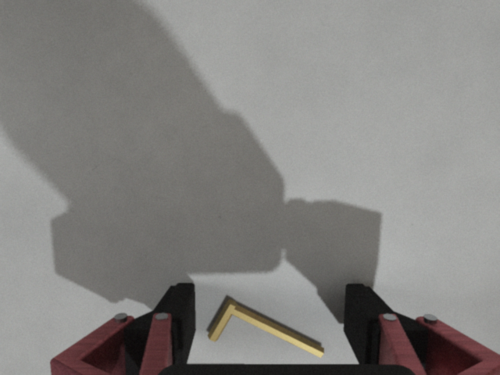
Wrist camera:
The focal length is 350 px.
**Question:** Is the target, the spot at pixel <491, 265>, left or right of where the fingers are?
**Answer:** Going by the photo, right.

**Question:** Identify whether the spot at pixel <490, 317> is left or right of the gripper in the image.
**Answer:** Easy: right.

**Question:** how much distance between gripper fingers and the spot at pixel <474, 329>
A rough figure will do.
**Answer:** About 10 cm from the spot at pixel <474, 329>.

